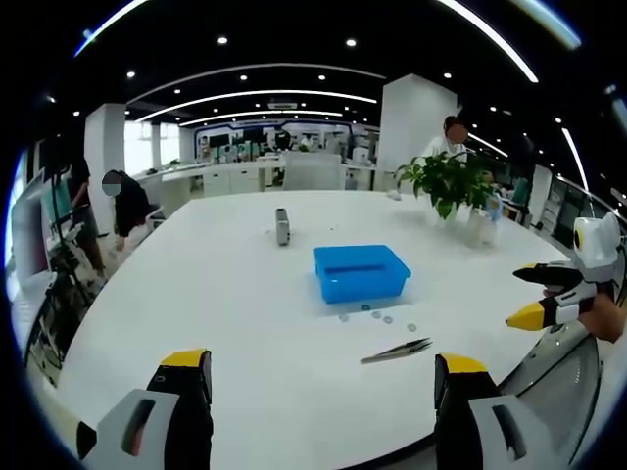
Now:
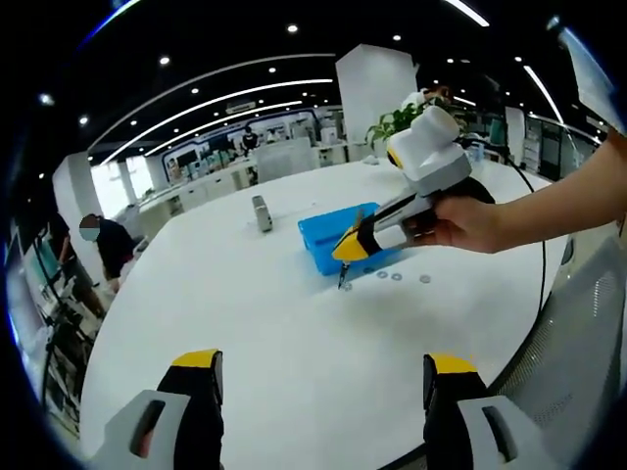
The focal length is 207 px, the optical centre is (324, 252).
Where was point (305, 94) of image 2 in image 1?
[347, 108]
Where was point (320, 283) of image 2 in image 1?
[322, 310]
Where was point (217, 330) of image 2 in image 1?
[222, 327]
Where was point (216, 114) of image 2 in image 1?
[257, 105]
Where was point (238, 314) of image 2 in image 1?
[244, 318]
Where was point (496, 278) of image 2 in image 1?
[475, 341]
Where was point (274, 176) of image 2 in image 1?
[299, 184]
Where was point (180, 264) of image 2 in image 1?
[195, 253]
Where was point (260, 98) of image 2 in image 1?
[303, 101]
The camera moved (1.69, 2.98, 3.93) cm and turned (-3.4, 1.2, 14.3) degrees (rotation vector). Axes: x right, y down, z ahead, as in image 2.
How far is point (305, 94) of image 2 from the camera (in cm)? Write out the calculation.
Same point in image 1: (347, 108)
Lens distortion: too large to triangulate
Depth ≈ 401.6 cm
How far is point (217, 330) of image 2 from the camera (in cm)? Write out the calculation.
Same point in image 1: (222, 327)
Lens distortion: too large to triangulate
Depth ≈ 25.5 cm
